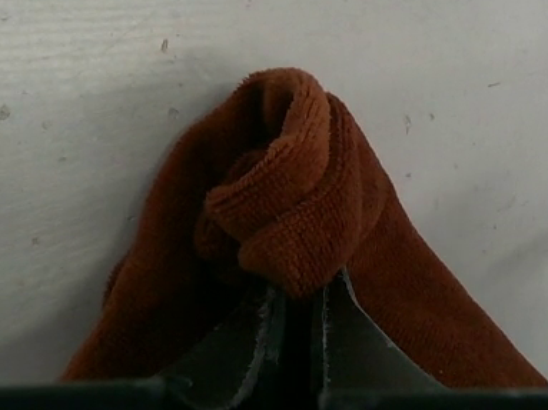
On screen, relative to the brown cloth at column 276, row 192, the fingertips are lower.
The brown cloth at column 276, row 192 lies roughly 38 millimetres from the fingertips.
